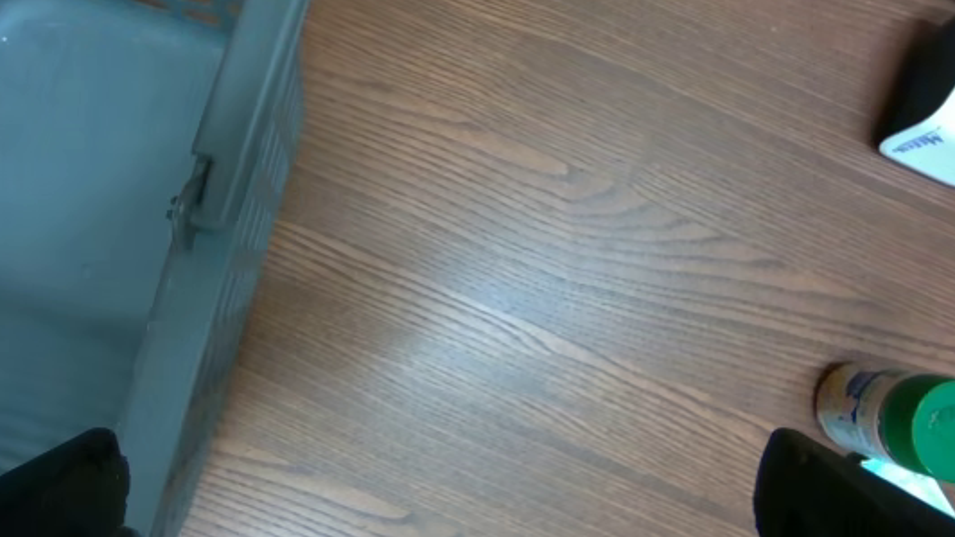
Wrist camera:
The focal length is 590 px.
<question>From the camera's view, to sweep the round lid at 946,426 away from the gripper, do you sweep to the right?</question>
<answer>yes</answer>
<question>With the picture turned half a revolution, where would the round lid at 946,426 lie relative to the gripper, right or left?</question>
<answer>left</answer>
